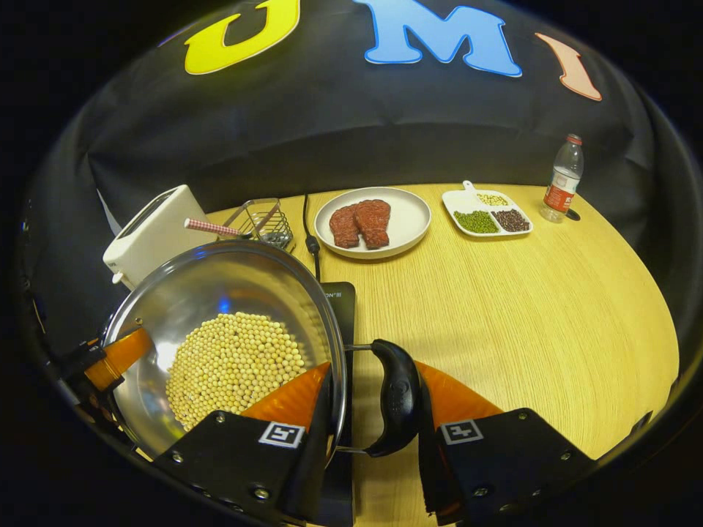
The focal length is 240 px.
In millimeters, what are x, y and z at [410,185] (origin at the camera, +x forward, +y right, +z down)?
(522, 138, -212)

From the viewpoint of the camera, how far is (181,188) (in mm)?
332

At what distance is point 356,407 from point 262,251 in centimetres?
20.0

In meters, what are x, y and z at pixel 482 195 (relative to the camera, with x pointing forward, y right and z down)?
(0.431, 0.276, -0.167)

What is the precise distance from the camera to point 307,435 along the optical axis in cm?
6.4

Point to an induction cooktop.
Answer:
(340, 301)

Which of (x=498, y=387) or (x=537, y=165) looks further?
(x=537, y=165)

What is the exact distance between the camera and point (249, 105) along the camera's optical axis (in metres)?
0.359

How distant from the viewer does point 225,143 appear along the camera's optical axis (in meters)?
0.433

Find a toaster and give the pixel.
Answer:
(149, 230)

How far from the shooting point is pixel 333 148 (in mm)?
455

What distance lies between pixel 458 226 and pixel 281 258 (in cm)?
33.4

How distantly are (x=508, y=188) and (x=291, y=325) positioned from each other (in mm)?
590

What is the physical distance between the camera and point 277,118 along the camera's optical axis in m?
0.393

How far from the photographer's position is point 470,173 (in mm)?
475

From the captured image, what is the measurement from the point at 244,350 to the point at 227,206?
1.713 ft

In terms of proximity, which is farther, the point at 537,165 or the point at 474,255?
the point at 537,165

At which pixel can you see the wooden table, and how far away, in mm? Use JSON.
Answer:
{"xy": [519, 307], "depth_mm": 253}

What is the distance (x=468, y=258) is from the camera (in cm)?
33.4

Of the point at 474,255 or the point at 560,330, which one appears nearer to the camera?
the point at 560,330
